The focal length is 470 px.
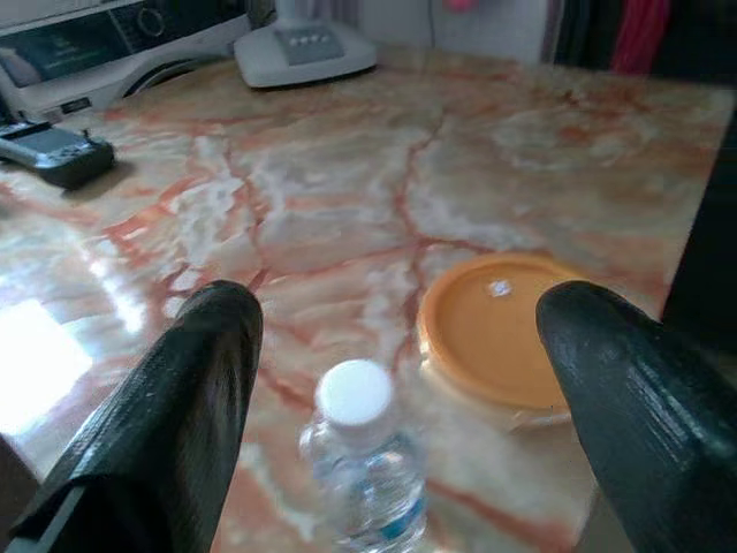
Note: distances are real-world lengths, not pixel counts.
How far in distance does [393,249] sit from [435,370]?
0.184 metres

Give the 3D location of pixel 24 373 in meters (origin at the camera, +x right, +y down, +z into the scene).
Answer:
(-0.269, 0.075, 0.363)

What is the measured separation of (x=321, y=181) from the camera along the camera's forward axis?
0.540m

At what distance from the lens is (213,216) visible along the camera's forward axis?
19.75 inches

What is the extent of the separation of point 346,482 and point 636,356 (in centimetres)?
14.6

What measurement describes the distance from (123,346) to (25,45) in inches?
30.11

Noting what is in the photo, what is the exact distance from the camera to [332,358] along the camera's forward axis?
1.151ft

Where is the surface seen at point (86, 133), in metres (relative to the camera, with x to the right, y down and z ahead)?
(-0.353, -0.178, 0.578)

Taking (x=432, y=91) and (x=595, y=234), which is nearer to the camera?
(x=595, y=234)

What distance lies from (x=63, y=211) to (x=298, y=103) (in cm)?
36.3

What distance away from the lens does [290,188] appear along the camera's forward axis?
0.531m

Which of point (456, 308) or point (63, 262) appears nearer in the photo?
point (456, 308)

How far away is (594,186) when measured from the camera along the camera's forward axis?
1.639 feet

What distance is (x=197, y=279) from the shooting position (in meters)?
0.427

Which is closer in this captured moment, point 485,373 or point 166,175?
point 485,373

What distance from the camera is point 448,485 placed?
0.910 feet

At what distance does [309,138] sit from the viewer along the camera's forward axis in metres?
0.625
